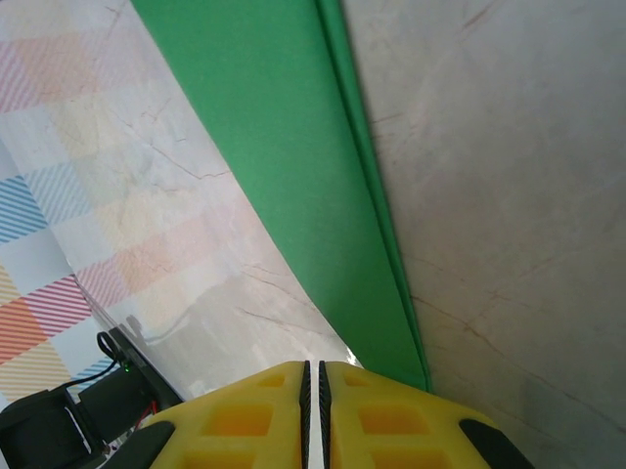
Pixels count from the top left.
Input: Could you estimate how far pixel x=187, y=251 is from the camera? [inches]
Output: 6.0
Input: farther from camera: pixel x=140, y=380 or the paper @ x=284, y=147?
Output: pixel x=140, y=380
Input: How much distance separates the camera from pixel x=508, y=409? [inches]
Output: 2.6
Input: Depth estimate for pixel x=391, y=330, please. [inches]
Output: 3.0
